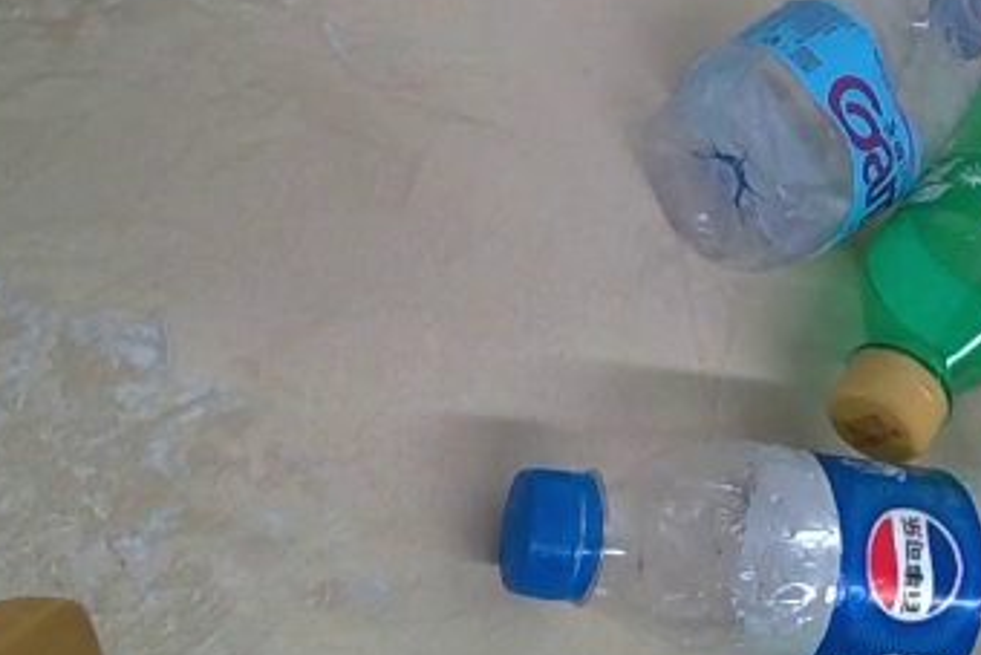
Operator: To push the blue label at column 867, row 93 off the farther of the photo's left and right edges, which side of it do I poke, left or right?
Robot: right
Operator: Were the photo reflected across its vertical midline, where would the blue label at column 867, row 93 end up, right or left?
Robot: left
